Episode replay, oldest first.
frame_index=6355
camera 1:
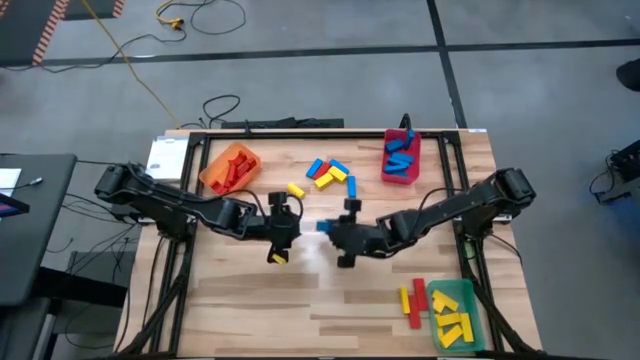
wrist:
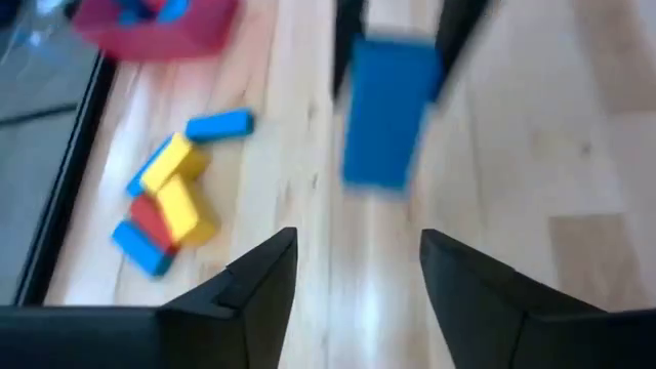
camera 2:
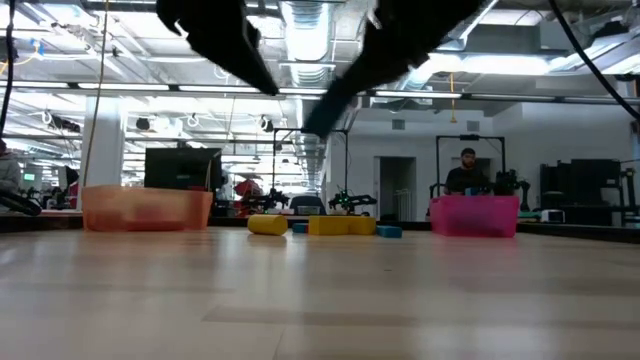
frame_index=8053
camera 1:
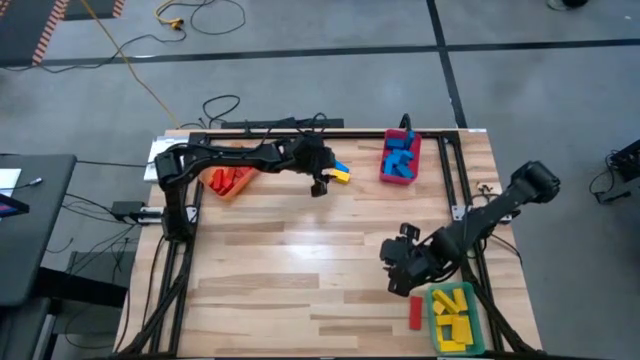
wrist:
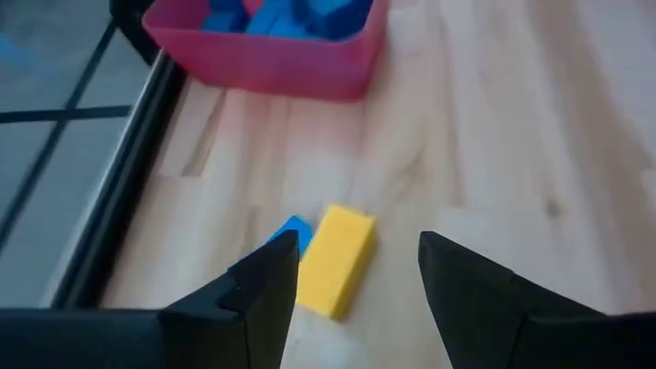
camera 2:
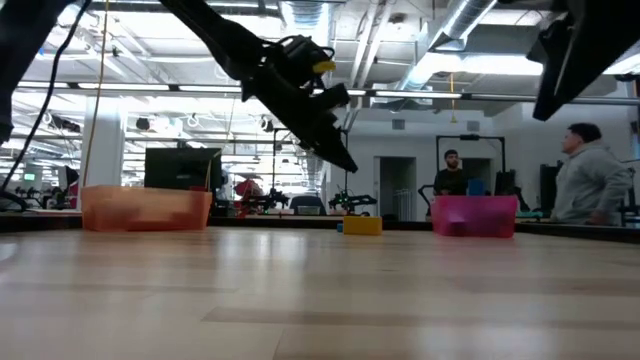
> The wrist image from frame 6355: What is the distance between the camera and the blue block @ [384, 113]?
about 0.123 m
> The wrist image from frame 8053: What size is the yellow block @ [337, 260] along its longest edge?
about 0.063 m
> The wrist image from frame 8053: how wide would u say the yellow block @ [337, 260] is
about 0.039 m
